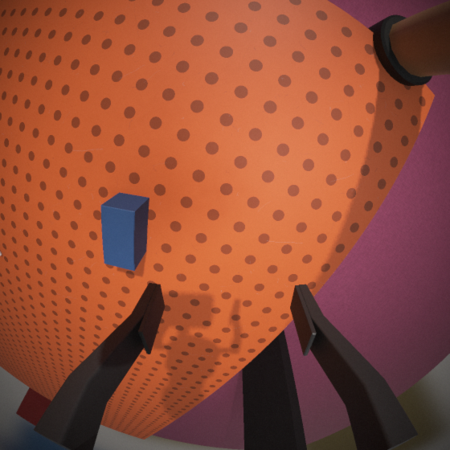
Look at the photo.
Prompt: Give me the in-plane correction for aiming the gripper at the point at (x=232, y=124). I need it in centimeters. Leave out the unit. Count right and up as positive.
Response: +0.4, +8.9

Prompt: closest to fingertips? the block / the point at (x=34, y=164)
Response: block

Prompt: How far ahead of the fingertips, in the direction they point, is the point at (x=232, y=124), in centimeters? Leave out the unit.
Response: 14.2

